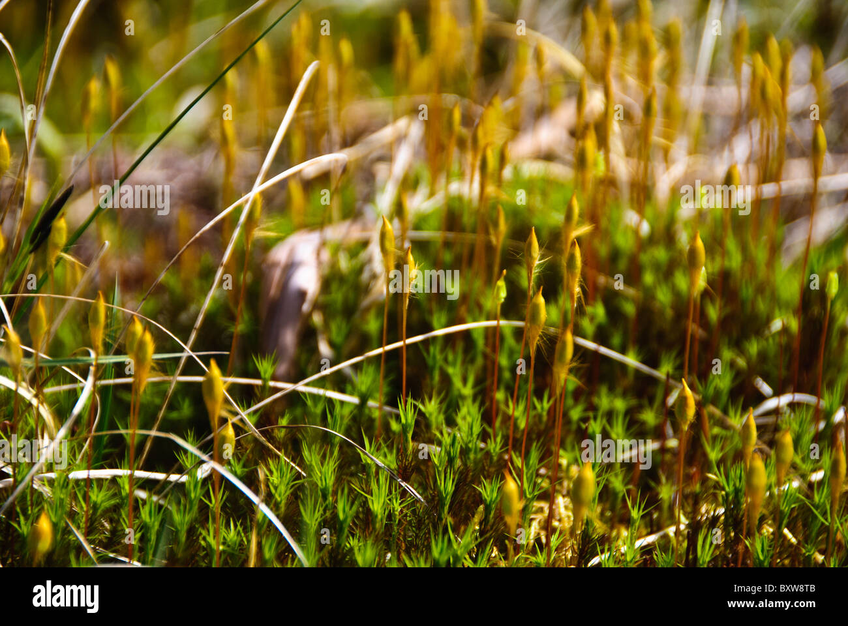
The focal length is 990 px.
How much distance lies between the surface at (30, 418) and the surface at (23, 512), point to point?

1.8 cm

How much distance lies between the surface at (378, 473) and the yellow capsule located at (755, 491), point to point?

5.5 cm

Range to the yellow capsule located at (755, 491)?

13.4 cm

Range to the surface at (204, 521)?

14.8 cm

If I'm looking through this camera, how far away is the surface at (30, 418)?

15.7 cm

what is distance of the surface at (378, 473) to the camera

15.1 cm

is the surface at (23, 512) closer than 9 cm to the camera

nope

